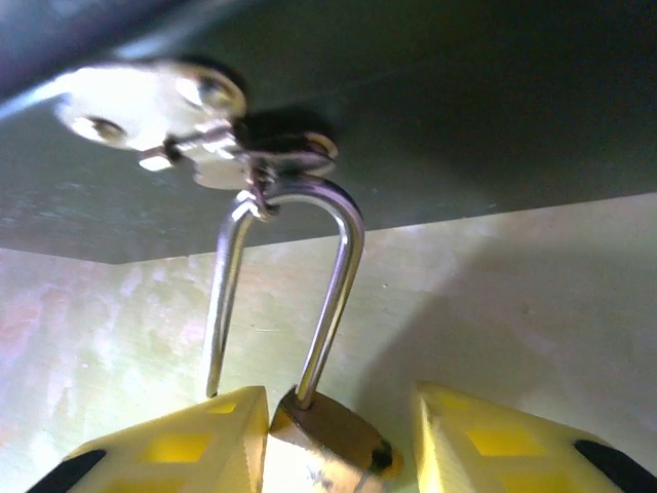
Q: Would a move to the left bring the gripper in line with the small metal hasp seen at 164,113? Write 1 for yes and 0 for no.
A: 1
Q: How far must I translate sideways so my jaws align with the padlock seen at 326,444 in millimeters? Answer in a sentence.
A: Measured left/right from the fingertips, the padlock seen at 326,444 sits 3 mm to the left.
